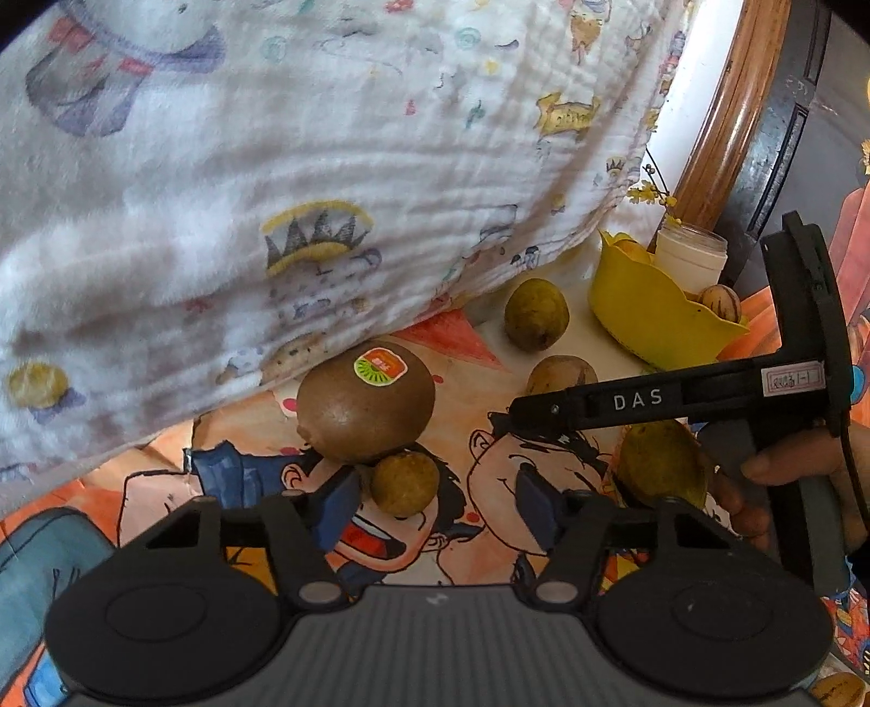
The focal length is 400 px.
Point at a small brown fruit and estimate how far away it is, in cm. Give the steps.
Position in the image: (406, 477)
Opposite edges: (370, 484), (438, 484)
Size in pixels = 438 - 370 = 68 px
Physical size ≈ 2.8 cm
Depth = focal length · physical size / size in pixels = 400 · 2.8 / 68 = 16.5 cm
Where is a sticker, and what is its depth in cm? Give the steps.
Position in the image: (379, 366)
Opposite edges: (366, 351), (392, 383)
Size in pixels = √((392 - 366)² + (383 - 351)²) = 41 px
Physical size ≈ 1.7 cm
Depth = focal length · physical size / size in pixels = 400 · 1.7 / 41 = 16.6 cm
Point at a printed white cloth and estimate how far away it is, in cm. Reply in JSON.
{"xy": [240, 190], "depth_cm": 7.1}
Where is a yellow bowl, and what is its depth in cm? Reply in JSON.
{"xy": [645, 310], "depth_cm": 36.2}
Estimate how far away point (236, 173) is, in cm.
6.7
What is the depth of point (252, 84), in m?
0.056
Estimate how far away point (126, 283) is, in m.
0.060
